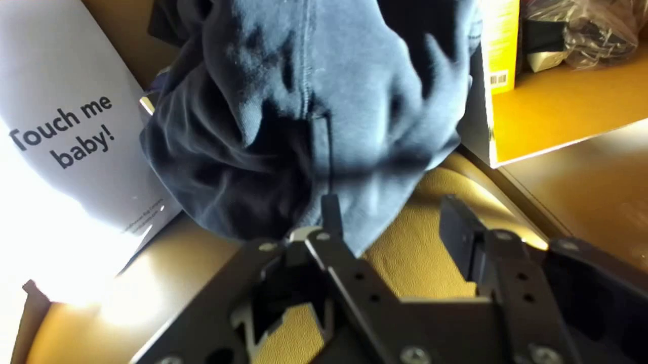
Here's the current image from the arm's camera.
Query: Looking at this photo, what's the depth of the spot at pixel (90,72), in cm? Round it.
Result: Roughly 45 centimeters.
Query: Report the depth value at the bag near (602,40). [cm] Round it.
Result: Roughly 56 centimeters.
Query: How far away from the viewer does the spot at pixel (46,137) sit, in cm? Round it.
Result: Roughly 40 centimeters.
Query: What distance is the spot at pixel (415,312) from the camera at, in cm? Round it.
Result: Roughly 9 centimeters.
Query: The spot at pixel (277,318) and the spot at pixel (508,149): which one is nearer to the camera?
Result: The spot at pixel (277,318).
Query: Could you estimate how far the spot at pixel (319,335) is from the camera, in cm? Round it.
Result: Roughly 34 centimeters.
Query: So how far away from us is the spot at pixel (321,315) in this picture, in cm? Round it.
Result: Roughly 11 centimeters.
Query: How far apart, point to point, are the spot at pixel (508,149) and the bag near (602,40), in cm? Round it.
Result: Roughly 28 centimeters.
